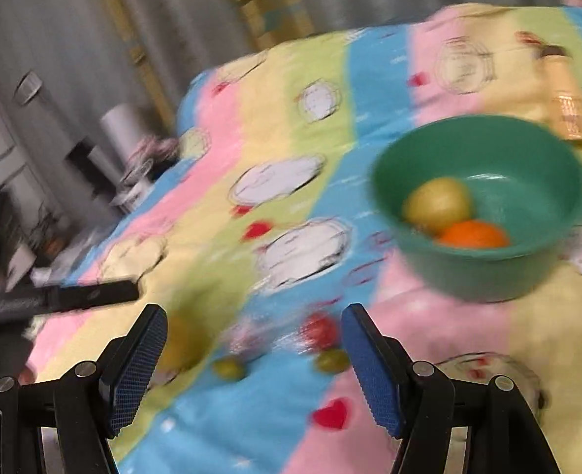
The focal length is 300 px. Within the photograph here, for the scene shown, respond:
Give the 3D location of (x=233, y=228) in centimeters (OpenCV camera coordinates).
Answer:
(-8.0, -1.2, 42.2)

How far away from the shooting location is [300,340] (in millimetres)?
221

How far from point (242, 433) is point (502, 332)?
0.201m

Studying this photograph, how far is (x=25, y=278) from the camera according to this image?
1506mm

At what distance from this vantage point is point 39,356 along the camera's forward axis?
1.050ft

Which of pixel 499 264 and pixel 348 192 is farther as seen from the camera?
pixel 348 192

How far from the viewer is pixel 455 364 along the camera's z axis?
17.4cm

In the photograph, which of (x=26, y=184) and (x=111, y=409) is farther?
(x=26, y=184)

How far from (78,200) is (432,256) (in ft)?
7.417

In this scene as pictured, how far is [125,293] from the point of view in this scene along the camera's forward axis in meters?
0.186

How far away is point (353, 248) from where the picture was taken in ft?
1.013

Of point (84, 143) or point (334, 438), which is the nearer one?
point (334, 438)

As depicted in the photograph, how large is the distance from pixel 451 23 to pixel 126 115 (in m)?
1.191

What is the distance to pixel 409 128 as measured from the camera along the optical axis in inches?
18.36

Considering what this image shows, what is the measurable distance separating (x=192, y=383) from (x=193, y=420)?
4.1 centimetres

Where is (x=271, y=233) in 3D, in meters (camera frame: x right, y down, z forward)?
(-0.025, -0.005, 0.384)

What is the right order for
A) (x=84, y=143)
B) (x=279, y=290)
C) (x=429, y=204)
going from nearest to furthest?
1. (x=429, y=204)
2. (x=279, y=290)
3. (x=84, y=143)

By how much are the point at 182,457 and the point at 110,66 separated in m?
1.517

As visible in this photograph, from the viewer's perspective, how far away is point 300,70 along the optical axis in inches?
20.39

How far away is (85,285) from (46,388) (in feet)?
0.416

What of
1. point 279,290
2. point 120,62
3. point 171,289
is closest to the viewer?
point 279,290

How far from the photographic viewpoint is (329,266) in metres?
0.302

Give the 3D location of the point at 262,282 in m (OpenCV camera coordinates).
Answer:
(-0.030, 0.048, 0.316)
